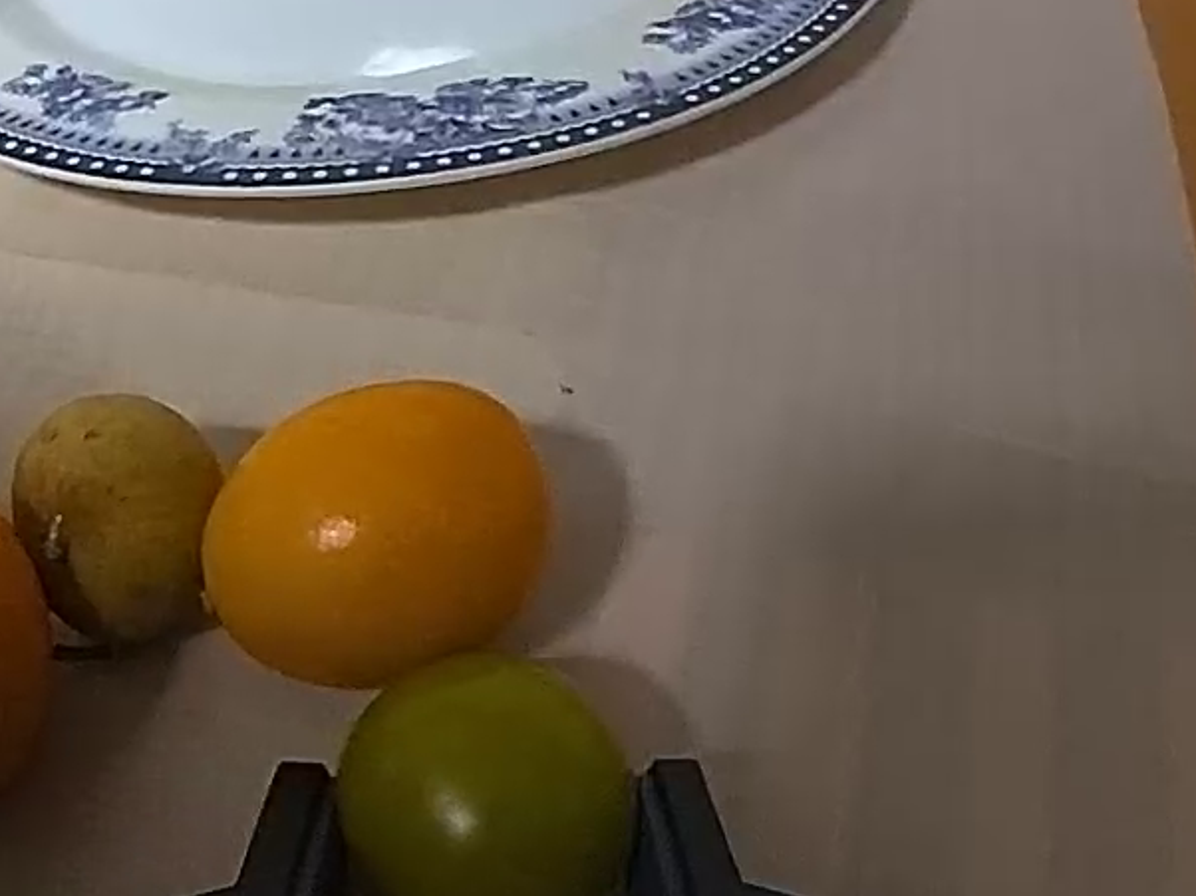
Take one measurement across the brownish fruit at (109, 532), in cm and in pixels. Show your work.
True size ≈ 2.9 cm
Endpoints: (96, 646), (126, 394)
Size in the image = √((126 − 96)² + (646 − 394)²) = 254 px
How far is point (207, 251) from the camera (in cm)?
17.8
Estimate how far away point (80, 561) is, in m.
0.127
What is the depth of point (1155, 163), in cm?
18.6
